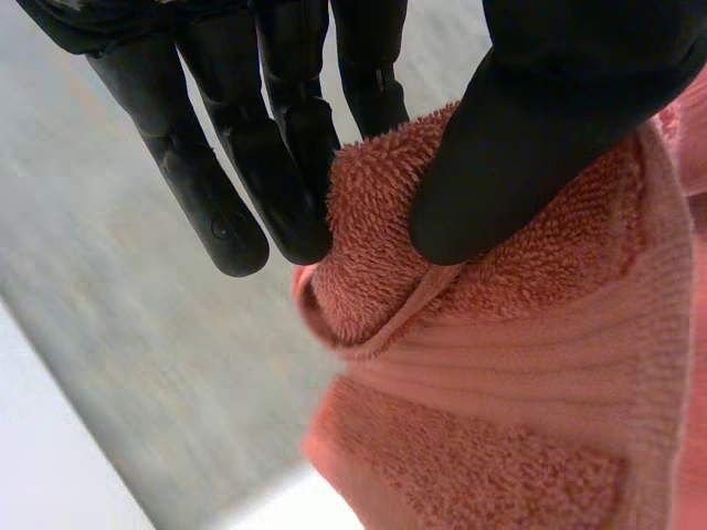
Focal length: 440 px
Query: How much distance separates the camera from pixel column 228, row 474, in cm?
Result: The camera is 60.3 centimeters from pixel column 228, row 474.
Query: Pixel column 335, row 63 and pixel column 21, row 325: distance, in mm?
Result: 555 millimeters
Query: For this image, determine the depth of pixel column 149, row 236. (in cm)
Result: Its depth is about 58.7 centimeters.
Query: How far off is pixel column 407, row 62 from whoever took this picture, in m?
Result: Depth: 0.644 meters.
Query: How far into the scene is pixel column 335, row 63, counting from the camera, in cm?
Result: 62.7 centimeters, roughly.
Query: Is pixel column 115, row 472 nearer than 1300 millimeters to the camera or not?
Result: Yes.
